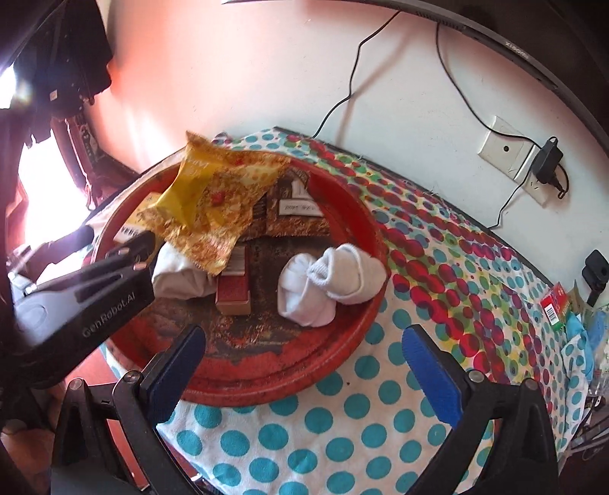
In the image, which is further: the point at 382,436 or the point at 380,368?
the point at 380,368

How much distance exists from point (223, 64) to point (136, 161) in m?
1.00

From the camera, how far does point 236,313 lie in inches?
8.19

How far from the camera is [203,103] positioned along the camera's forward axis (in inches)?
21.01

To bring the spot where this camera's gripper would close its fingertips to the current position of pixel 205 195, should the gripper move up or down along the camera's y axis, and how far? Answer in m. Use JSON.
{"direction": "up", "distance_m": 0.093}

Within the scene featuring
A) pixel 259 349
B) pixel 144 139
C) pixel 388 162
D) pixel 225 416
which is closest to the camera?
pixel 225 416

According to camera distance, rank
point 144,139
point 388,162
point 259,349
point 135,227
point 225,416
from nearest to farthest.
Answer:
point 225,416
point 259,349
point 135,227
point 388,162
point 144,139

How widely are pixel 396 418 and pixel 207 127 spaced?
0.80 metres

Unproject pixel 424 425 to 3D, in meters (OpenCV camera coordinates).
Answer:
(0.117, 0.162, 0.162)

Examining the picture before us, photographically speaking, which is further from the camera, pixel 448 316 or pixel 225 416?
pixel 448 316

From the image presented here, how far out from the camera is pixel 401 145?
37.6 cm

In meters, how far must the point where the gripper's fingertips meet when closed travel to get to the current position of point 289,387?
0.06

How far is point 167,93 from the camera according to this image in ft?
1.84

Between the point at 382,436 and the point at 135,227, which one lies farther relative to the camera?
the point at 135,227

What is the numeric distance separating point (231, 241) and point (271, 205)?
2.54 inches

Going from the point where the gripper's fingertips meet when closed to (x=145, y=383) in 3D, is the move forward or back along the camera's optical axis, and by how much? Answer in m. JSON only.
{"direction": "back", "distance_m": 0.070}

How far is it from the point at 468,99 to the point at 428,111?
0.08 meters

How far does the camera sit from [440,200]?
382 millimetres

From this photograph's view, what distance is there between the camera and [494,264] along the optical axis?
0.996ft

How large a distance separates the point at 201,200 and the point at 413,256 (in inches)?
10.31

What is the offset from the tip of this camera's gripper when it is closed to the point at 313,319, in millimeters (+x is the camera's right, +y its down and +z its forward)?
(8, 16, 70)

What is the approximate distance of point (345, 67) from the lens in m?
0.32

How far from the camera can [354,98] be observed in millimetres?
357

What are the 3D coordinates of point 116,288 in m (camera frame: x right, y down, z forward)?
(-0.079, 0.013, 0.076)

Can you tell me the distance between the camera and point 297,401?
17.3 centimetres

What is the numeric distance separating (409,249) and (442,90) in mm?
281

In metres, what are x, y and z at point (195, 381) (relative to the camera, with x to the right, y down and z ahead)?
(-0.094, 0.106, 0.167)
